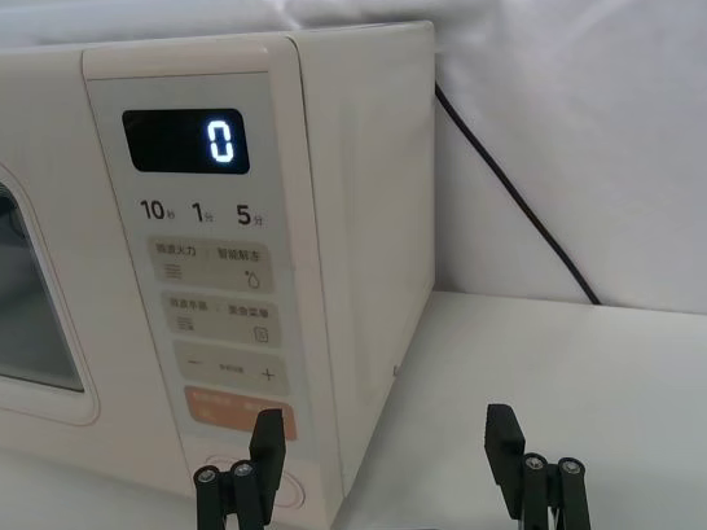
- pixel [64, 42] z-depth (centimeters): 52.9
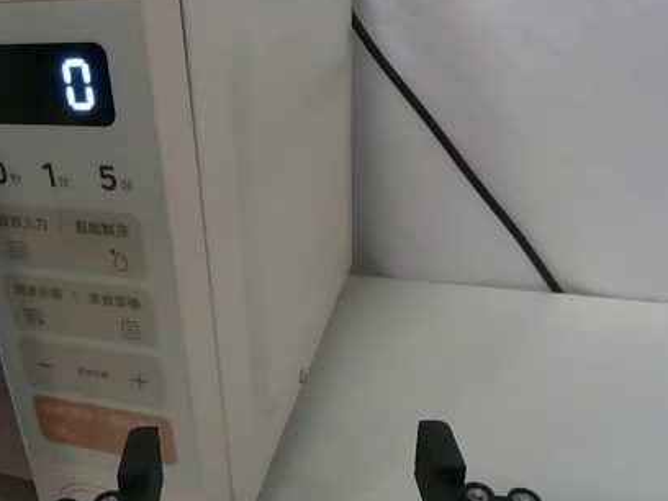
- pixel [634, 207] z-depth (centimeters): 46.4
